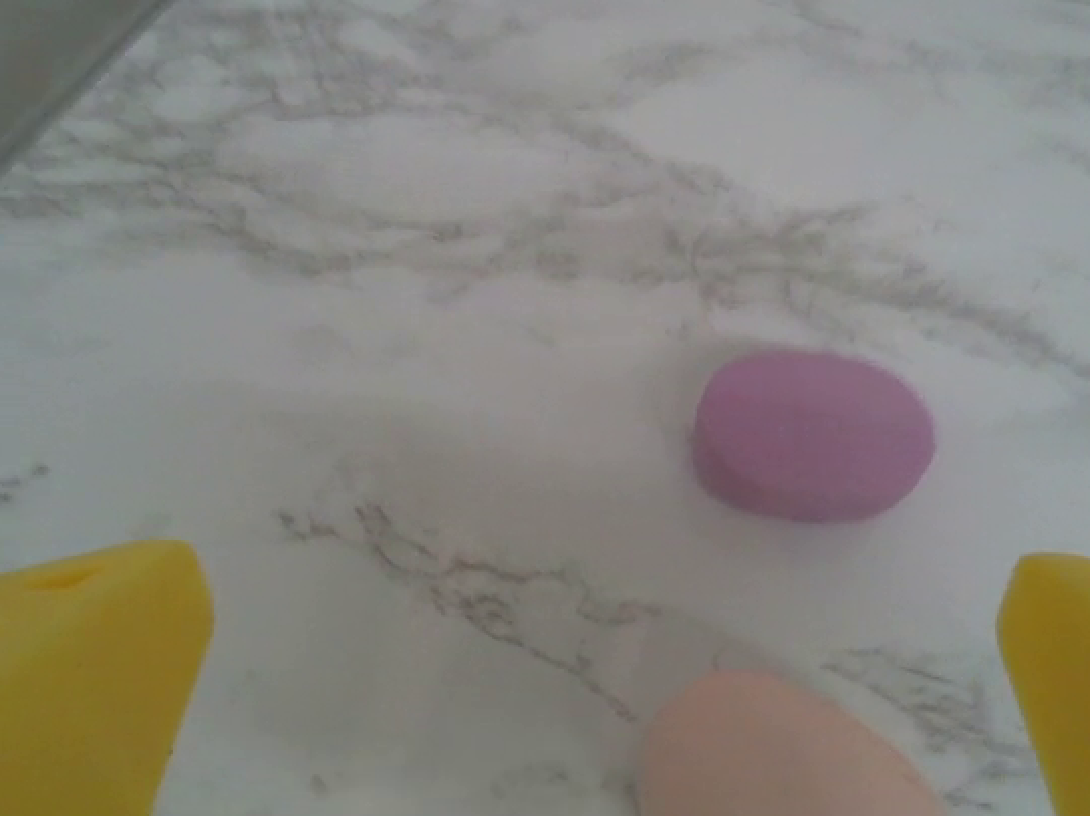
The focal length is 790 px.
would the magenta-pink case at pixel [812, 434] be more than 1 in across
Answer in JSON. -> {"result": true}
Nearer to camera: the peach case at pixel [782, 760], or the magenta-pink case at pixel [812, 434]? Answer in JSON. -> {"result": "peach case"}
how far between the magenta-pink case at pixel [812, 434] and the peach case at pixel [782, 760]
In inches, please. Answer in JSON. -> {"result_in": 2.9}
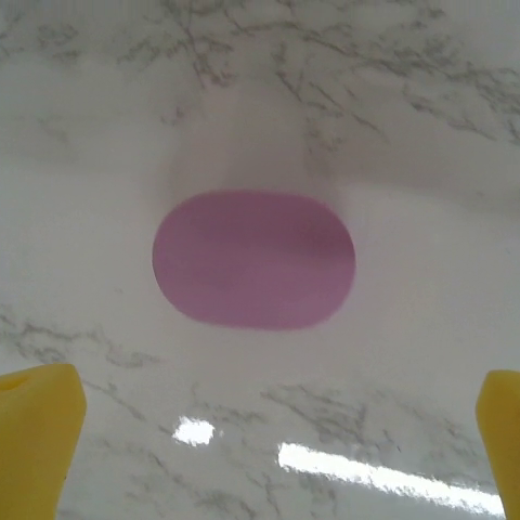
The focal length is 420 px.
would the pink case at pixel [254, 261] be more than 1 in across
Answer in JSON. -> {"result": true}
